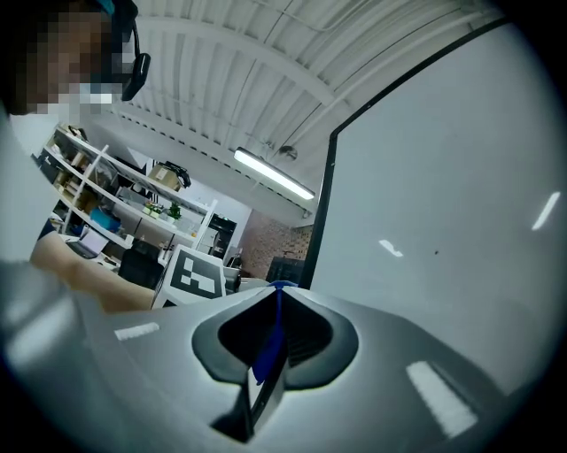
Which is the more faraway one, the long light tube at 277,173 or the surface at 243,200? Return JSON.
Answer:
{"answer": "surface at 243,200"}
how far apart the long light tube at 277,173 and the surface at 287,218
In metres, please. Return JSON.
Answer:
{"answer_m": 1.46}
How far is it from the surface at 320,169 over to the surface at 244,198 (metres)? Return JSON.
Answer:
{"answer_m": 1.49}
More than 0.9 meters between the camera and the surface at 309,154? Return JSON.
Answer:
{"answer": true}
Depth comparison between the surface at 205,170 and the surface at 320,169: which is farther? Return JSON.
Answer:
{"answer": "surface at 205,170"}
Depth to the surface at 244,198, please. In metres, please. Return JSON.
Answer:
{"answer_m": 2.52}
